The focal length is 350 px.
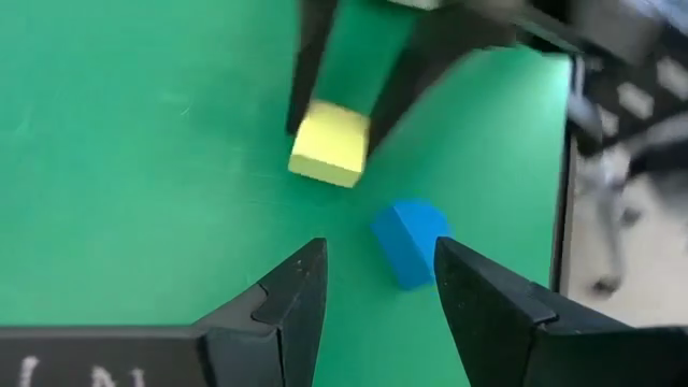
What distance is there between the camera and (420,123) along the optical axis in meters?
0.21

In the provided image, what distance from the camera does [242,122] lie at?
175 millimetres

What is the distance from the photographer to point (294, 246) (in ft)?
0.52

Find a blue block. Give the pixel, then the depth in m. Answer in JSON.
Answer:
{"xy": [409, 242], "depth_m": 0.151}

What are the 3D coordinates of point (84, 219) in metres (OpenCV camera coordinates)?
(-0.104, 0.009, 0.136)

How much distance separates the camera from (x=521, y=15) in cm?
12.0

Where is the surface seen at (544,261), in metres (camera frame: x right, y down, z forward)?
(0.114, 0.038, 0.200)

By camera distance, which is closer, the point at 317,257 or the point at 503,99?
the point at 317,257

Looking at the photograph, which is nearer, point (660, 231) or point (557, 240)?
point (557, 240)

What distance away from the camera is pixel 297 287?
0.234 ft

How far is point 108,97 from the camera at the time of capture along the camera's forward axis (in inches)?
6.21

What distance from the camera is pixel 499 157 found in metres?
0.22

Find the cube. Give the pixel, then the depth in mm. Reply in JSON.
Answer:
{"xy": [330, 142], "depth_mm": 152}

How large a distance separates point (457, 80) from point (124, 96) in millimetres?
198

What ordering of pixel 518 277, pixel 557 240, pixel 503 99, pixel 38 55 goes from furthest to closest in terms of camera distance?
pixel 503 99
pixel 557 240
pixel 38 55
pixel 518 277

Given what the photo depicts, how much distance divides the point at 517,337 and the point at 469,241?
13.3 cm

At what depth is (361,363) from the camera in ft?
0.49

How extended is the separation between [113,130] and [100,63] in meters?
0.04

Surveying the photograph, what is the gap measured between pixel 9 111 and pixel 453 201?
21.0 centimetres
